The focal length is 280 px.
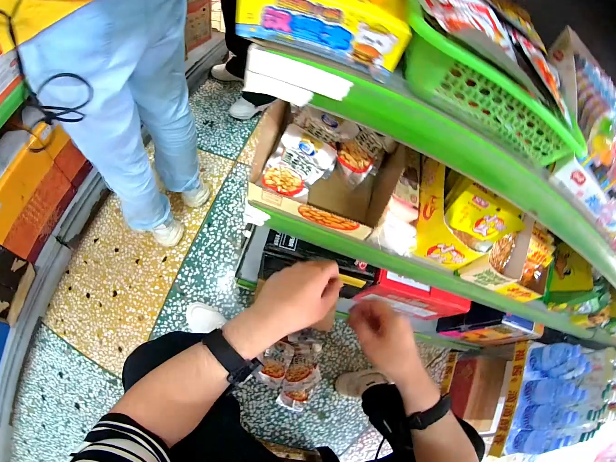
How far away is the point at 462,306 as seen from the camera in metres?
0.58

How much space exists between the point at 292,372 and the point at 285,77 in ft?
2.33

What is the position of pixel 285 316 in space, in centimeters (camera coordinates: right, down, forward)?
(-2.4, 9.7, 31.0)

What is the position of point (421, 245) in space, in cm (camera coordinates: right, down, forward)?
(18.0, 2.3, 42.3)

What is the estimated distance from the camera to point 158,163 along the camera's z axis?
26.63 inches

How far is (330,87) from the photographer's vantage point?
0.20 m

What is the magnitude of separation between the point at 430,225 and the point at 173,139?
1.917 ft

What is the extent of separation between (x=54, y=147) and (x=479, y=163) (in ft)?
2.83

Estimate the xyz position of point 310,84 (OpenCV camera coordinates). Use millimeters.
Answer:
(4, -112, 197)

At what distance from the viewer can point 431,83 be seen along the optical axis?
0.579ft

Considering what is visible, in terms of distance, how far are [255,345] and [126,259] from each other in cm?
69.9

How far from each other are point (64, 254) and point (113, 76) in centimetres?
68.1

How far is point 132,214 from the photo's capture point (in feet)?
2.02

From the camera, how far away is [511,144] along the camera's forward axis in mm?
189

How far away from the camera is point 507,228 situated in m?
0.33

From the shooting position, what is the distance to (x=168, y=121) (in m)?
0.53

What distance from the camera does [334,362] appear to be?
80.0 cm

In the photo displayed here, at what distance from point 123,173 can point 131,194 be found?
2.92 inches
